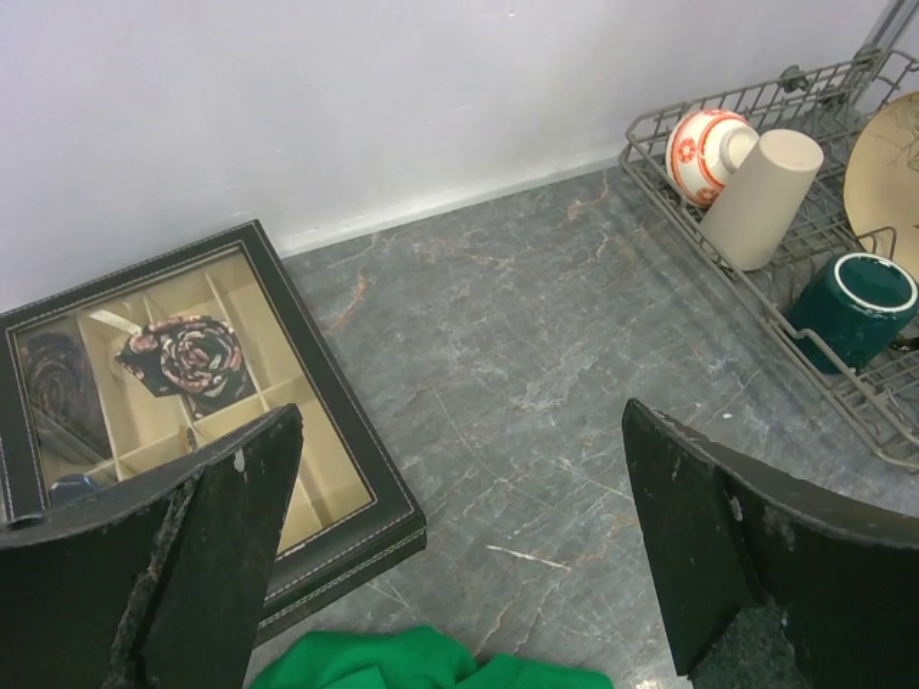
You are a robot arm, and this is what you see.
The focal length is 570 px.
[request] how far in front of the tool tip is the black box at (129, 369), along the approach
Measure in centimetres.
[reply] 19.6 centimetres.
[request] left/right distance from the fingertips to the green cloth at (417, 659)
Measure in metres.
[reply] Left: 0.032 metres.
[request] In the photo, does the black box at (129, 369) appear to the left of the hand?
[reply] Yes.
